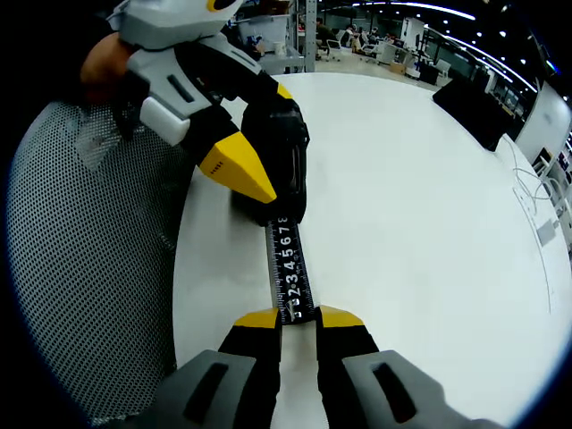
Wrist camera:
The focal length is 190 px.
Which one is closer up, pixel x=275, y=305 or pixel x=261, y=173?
pixel x=261, y=173
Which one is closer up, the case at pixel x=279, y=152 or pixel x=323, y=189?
case at pixel x=279, y=152
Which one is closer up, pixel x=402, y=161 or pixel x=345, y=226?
pixel x=345, y=226
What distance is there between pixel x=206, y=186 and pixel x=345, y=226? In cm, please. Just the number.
14.8
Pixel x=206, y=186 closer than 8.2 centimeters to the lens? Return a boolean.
False
